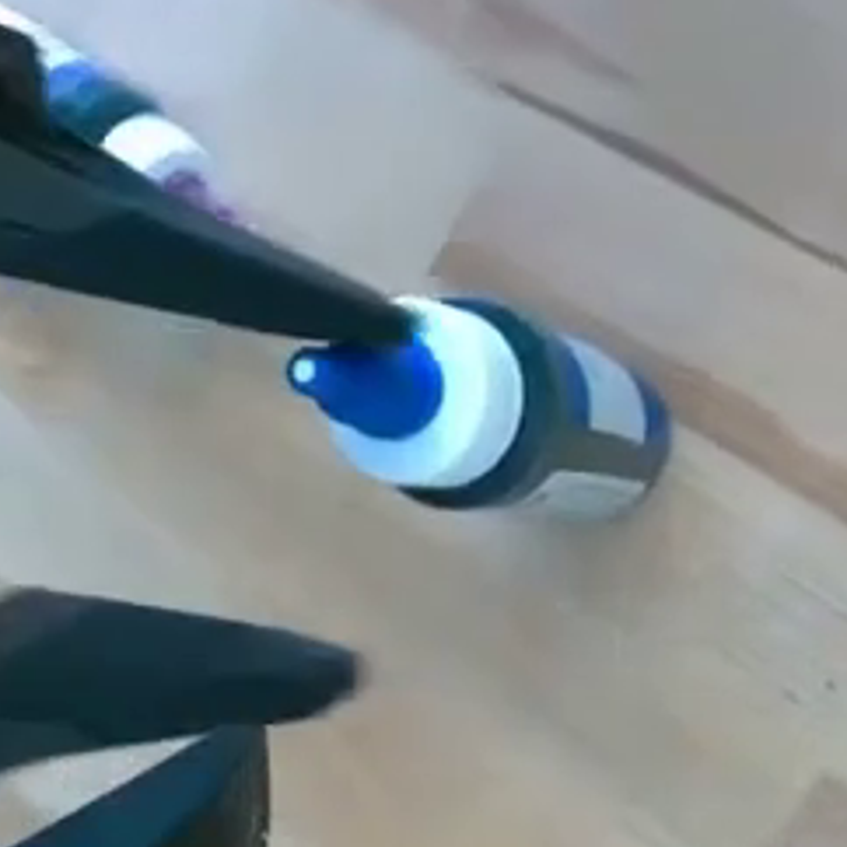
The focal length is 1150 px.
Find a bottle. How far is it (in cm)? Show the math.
Position in the image: (491, 418)
Edge pixels: (437, 505), (521, 316)
Span in pixels = √((521 − 437)² + (505 − 316)²) = 207 px
True span ≈ 3.1 cm
Depth = focal length × true span / span in pixels = 1150 × 3.1 / 207 = 17.2 cm
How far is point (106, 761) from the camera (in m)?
0.308
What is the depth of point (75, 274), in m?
0.136
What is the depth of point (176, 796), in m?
0.088
